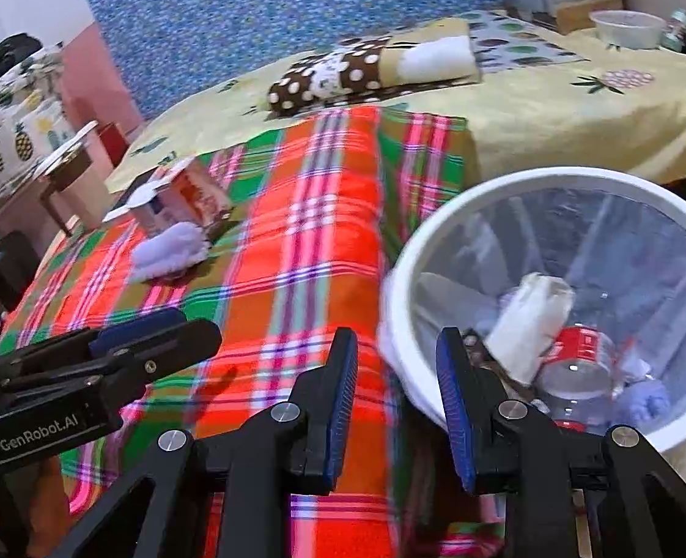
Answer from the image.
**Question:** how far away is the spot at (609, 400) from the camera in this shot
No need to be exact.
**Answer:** roughly 24 cm

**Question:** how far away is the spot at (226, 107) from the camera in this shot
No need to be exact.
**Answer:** roughly 110 cm

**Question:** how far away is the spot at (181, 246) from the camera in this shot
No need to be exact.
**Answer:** roughly 30 cm

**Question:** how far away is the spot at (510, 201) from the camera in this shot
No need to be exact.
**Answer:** roughly 29 cm

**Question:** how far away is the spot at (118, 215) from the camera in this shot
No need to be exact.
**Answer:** roughly 51 cm

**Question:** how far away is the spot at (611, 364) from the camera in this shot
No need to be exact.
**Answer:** roughly 22 cm

